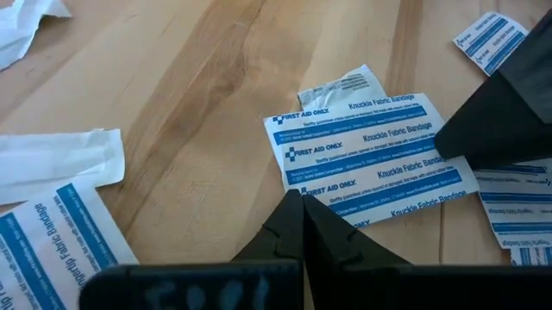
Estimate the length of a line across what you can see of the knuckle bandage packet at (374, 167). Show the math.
Physical size ≈ 5.5 cm
Endpoints: (354, 103), (391, 217)
Size in pixels = sqrt((391 - 354)^2 + (217 - 103)^2) = 120 px
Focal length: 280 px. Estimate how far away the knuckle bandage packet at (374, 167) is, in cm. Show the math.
Depth = focal length * physical size / size in pixels = 280 * 5.5 / 120 = 12.8 cm
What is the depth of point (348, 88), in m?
0.138
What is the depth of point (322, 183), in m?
0.114
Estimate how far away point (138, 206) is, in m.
0.091
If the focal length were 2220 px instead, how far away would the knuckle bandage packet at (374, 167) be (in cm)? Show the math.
Depth = focal length * physical size / size in pixels = 2220 * 5.5 / 120 = 101.8 cm
